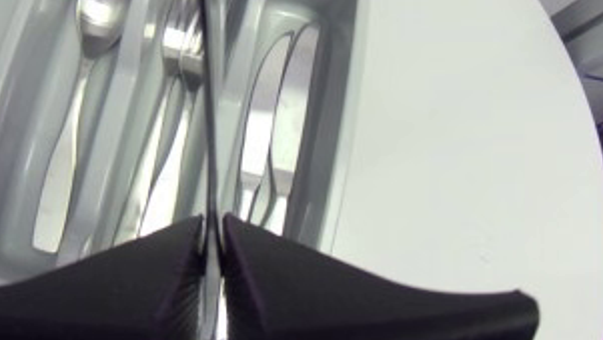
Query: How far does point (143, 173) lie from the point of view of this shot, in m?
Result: 0.261m
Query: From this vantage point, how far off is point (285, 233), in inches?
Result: 10.9in
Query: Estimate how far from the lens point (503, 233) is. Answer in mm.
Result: 337mm
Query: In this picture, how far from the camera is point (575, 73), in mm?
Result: 392mm
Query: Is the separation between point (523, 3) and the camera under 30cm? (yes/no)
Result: no
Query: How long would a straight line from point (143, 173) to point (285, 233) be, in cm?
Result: 9.3cm
